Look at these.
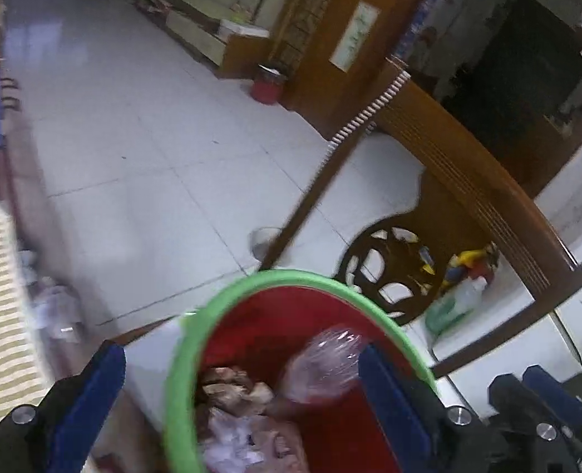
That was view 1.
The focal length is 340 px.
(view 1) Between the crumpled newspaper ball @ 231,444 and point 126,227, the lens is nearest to the crumpled newspaper ball @ 231,444.
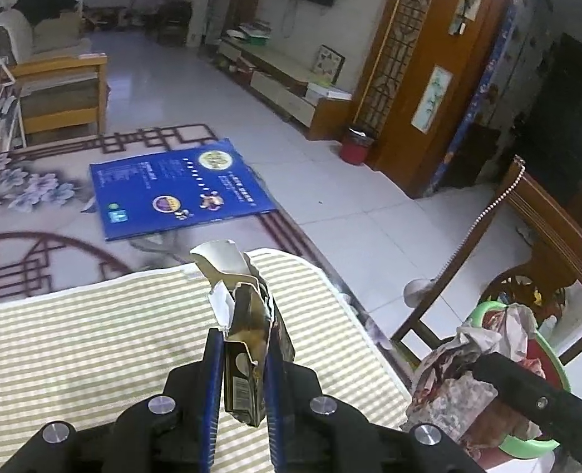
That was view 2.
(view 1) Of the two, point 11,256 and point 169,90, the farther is point 169,90.
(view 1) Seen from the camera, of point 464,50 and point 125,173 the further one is point 464,50.
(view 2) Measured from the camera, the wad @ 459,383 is 0.5 feet away.
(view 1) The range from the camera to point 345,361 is 1.0 feet.
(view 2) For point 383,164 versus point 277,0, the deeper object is point 277,0.
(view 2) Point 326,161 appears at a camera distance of 8.1 feet.
